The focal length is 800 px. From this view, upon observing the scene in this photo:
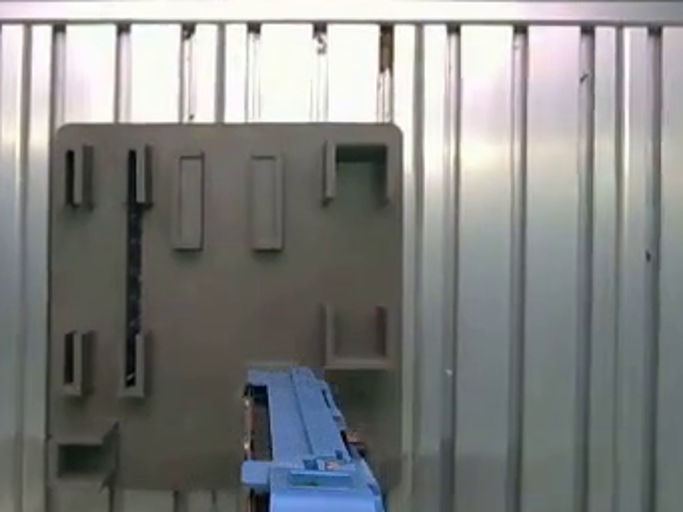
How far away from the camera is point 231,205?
1.529 feet

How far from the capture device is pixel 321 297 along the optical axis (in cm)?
47.0

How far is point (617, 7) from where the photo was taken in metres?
0.490

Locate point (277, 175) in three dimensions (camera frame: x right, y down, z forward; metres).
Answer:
(-0.038, -0.047, 0.458)

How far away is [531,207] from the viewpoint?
489 mm

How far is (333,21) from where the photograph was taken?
0.482m

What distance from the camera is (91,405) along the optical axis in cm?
46.3

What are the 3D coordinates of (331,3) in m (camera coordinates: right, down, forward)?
(-0.007, -0.154, 0.484)

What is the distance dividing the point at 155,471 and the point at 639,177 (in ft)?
1.111

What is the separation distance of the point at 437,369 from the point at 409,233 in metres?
0.083

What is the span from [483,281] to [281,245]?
12.4 cm

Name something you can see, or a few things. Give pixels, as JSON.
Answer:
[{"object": "disk", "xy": [301, 459]}]

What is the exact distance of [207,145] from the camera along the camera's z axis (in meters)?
0.466

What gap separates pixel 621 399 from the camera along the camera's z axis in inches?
19.34

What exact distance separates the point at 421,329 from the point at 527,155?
0.122m
